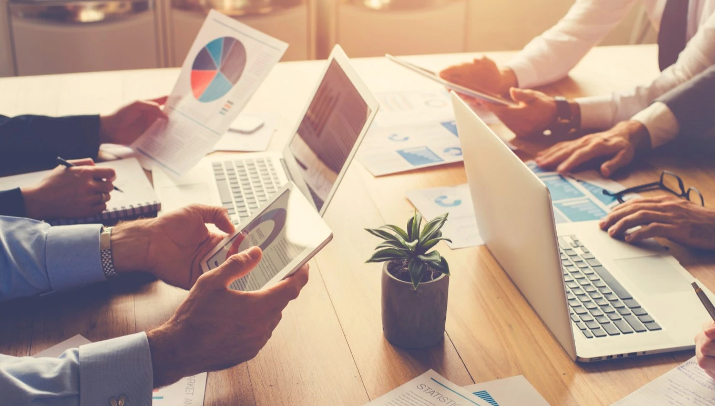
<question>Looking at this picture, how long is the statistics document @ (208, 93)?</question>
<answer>Probably 0.29 m.</answer>
